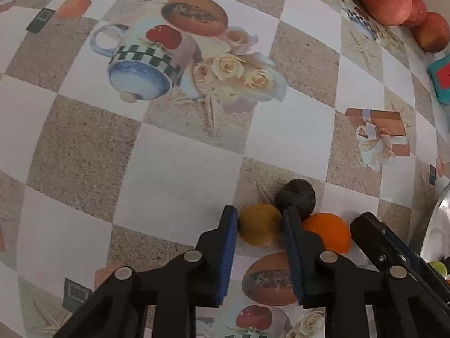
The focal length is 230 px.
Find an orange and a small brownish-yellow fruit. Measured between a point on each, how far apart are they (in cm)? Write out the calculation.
Orange: at (328, 232), depth ≈ 12.1 cm
Small brownish-yellow fruit: at (259, 224), depth ≈ 12.1 cm
Gap across the image ≈ 4.0 cm
Depth gap = 12.1 − 12.1 = 0.0 cm
Distance = √(gap across the image² + depth gap²) = √(4.0² + 0.0²) = 4.0 cm
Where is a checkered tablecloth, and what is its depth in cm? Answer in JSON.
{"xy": [164, 158], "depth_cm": 12.6}
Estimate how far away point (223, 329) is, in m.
0.116
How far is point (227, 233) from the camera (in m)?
0.097
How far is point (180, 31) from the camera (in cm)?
14.2
